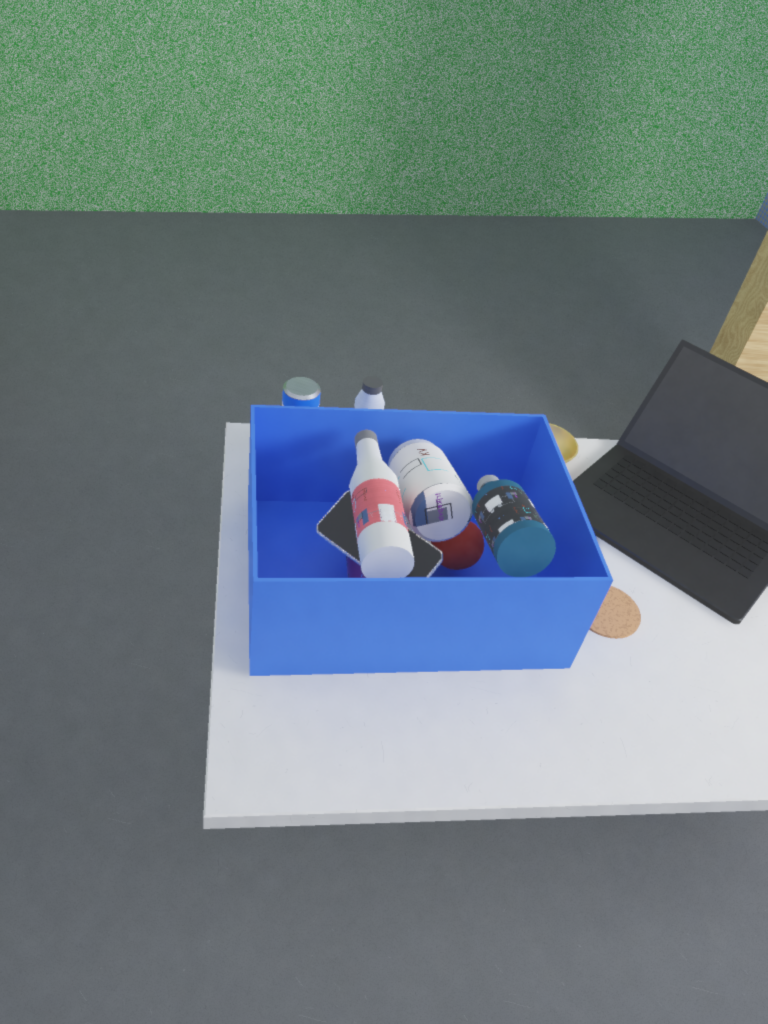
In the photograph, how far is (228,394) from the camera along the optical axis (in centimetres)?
256.9

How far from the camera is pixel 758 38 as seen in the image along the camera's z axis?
11.506 feet

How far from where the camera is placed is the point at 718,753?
3.267 feet

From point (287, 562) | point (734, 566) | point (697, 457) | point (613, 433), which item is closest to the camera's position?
point (287, 562)

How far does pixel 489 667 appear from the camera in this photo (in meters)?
1.033

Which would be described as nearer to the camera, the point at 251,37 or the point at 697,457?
the point at 697,457

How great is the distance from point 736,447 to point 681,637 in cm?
36.0

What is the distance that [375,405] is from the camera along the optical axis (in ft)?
4.089

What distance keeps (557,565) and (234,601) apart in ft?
1.374

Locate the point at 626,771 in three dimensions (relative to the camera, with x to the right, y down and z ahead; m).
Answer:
(0.279, 0.298, 0.961)

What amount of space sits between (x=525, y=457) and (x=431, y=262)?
92.87 inches

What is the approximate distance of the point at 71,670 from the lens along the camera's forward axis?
1.803 meters

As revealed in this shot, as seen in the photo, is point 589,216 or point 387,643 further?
point 589,216

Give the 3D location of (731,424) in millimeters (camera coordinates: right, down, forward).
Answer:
(544, -137, 1309)

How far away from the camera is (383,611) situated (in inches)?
36.58

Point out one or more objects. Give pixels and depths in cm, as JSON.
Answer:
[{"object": "jar", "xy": [430, 491], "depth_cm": 100.9}]

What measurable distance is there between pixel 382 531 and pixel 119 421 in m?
1.683

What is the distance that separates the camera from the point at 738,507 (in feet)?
4.274
